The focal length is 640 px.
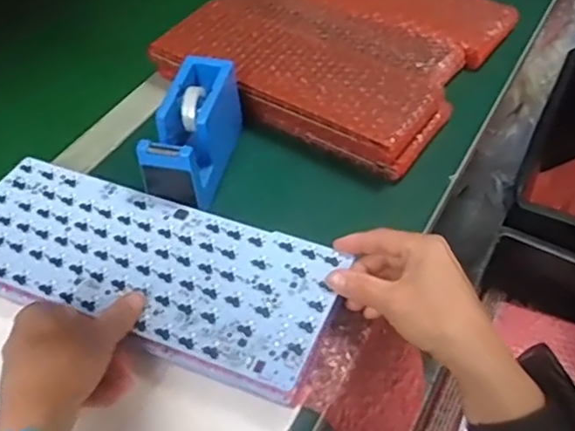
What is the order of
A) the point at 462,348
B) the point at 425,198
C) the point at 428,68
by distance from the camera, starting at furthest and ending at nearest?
the point at 425,198 > the point at 428,68 > the point at 462,348

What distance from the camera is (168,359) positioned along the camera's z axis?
1.470 ft

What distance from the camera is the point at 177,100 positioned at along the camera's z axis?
54.6 centimetres

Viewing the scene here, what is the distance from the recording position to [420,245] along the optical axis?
1.451ft

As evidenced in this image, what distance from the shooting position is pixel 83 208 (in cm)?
53.1

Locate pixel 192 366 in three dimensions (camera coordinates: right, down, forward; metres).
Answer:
(-0.066, 0.104, 0.444)

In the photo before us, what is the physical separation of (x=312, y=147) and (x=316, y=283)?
192 mm

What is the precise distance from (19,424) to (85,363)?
0.199 ft

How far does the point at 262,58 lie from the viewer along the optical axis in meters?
0.64

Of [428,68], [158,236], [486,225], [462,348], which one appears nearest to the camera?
[462,348]

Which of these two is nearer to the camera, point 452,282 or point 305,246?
point 452,282

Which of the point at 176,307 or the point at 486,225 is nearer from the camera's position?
the point at 176,307

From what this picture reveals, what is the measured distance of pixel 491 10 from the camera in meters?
0.73

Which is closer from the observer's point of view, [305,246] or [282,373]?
[282,373]

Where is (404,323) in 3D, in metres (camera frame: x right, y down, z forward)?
(0.078, 0.072, 0.426)

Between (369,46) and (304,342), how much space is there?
0.38m

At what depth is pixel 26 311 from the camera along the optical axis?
0.42 metres

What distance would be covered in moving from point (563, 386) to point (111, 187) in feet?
1.26

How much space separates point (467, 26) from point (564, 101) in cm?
51.0

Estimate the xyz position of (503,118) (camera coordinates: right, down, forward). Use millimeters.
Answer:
(499, -224, 1457)

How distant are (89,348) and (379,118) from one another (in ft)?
1.05

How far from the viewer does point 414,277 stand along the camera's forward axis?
0.44 m

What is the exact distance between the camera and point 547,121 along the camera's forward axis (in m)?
1.17
